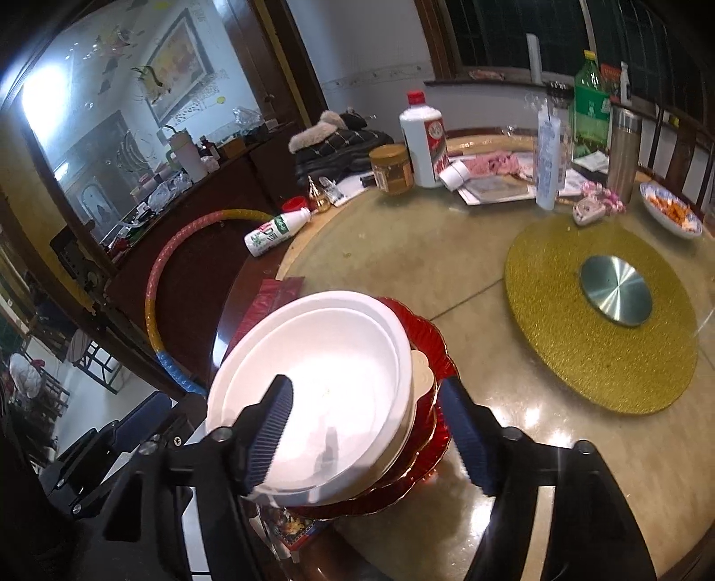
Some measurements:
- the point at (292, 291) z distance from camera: 406 mm
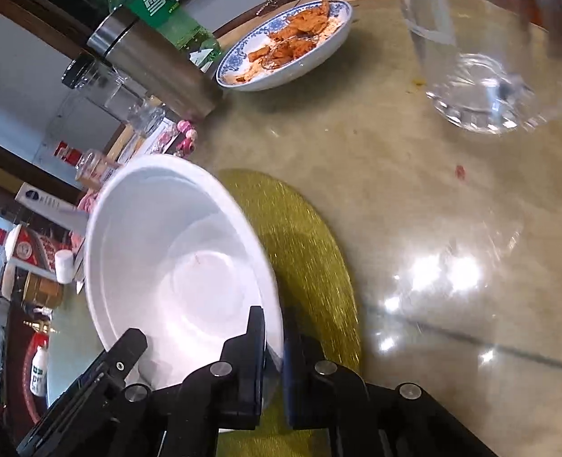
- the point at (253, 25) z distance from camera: 470 mm
